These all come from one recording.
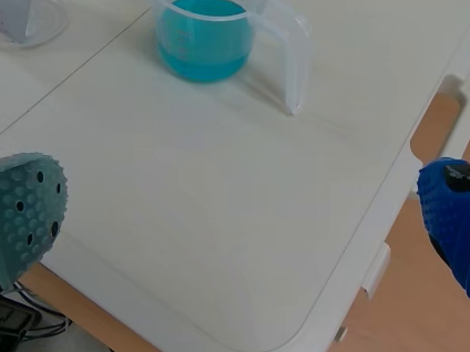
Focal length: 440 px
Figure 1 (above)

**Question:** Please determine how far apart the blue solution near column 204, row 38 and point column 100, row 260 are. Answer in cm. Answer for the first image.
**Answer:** Just about 16.5 centimetres.

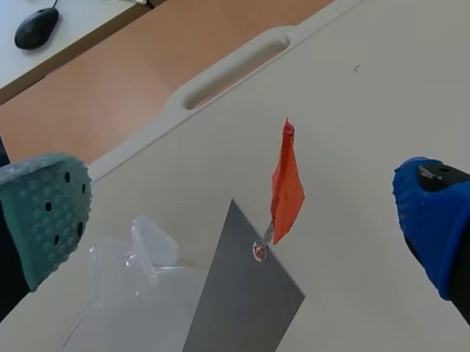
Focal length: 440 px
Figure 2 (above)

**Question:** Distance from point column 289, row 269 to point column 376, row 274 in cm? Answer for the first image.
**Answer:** Approximately 6.5 centimetres.

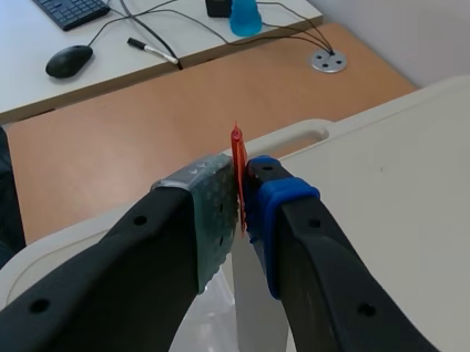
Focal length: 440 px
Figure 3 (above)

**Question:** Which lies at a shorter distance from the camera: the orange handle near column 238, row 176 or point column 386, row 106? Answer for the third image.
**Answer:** The orange handle near column 238, row 176, by the look of it.

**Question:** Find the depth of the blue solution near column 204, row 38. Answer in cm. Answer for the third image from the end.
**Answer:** 30.4 centimetres, roughly.

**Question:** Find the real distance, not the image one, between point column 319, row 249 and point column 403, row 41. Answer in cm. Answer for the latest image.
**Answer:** I'd say 78.3 centimetres.

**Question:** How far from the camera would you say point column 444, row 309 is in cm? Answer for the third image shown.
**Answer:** About 30.1 centimetres from the camera.

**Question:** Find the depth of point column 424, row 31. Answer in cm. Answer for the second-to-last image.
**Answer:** 32.0 centimetres from the camera.

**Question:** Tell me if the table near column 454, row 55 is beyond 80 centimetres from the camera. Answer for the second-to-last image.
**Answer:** no

